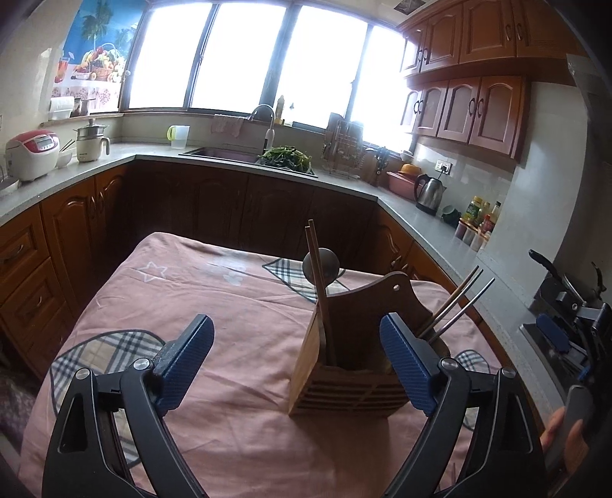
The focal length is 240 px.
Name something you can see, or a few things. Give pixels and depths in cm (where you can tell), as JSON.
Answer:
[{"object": "pink tablecloth", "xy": [214, 299], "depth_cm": 37.3}, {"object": "kettle", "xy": [430, 192], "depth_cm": 124.7}, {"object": "dark spoon", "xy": [321, 265], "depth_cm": 21.1}, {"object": "wooden utensil holder", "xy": [344, 368]}, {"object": "rice cooker", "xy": [32, 153]}]

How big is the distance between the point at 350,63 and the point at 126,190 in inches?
74.69

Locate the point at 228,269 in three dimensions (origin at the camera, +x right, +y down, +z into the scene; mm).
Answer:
(-130, 36, 454)

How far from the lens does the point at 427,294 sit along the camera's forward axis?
1.762ft

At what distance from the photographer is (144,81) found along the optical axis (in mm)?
1365

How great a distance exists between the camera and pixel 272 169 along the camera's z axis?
3.871ft

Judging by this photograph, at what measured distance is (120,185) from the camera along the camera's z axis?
0.99 meters

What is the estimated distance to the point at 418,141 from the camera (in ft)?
5.60

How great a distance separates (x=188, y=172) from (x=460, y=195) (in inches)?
63.63

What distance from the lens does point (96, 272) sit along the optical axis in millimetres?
897

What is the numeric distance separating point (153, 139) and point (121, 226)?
86.2 cm

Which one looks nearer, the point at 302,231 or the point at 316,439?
the point at 316,439

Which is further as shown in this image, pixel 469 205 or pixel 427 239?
pixel 469 205

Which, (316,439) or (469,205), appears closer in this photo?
(316,439)

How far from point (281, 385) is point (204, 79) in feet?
6.93

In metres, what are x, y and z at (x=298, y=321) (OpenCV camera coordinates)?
(0.007, 0.115, 0.378)

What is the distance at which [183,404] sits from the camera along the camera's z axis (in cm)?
20.6

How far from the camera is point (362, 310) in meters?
0.23
